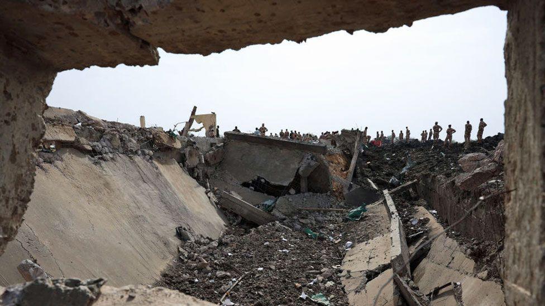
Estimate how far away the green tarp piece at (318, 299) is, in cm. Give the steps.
Endpoints: (310, 296), (329, 303)
Real span ≈ 31.4 cm
Apparent span = √((329 - 310)² + (303 - 296)²) = 20 px
Focal length ≈ 360 px
Distance from the camera = focal length · real span / apparent span = 360 · 31.4 / 20 = 565.2 cm
